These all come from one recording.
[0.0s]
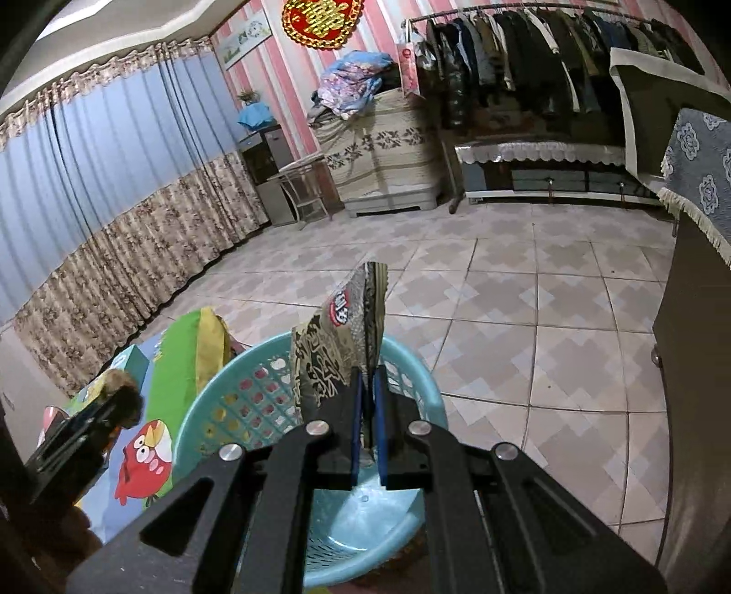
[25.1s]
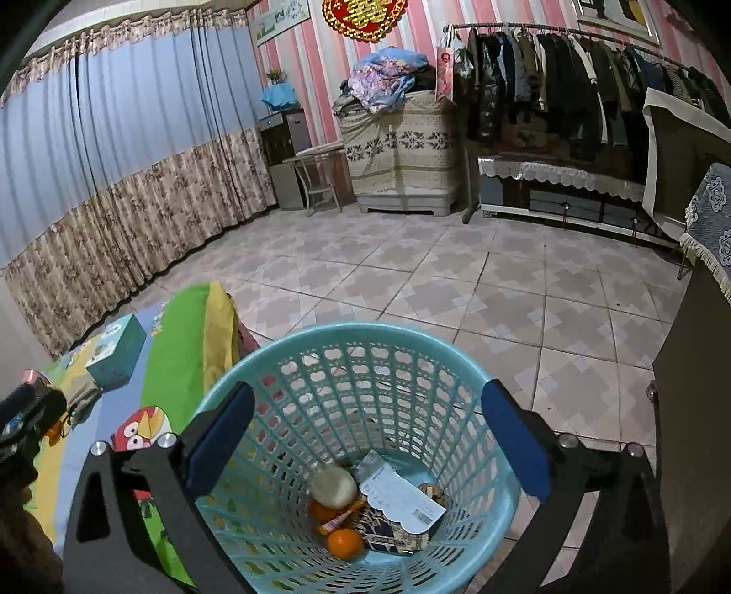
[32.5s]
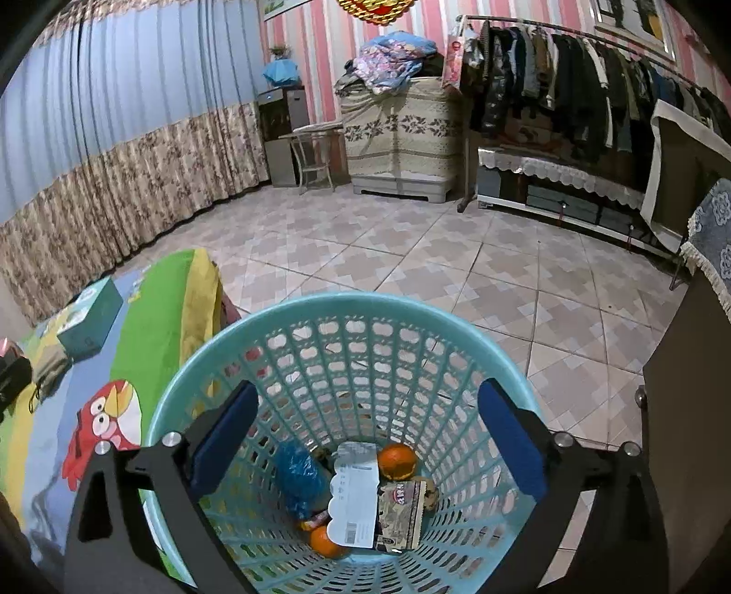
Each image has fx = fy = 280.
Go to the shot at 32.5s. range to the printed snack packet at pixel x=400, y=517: 0.24 m.
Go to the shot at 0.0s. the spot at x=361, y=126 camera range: 1.61 m.
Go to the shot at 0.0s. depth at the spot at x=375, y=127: 1.59 m.
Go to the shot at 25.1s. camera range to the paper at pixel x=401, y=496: 0.27 m.
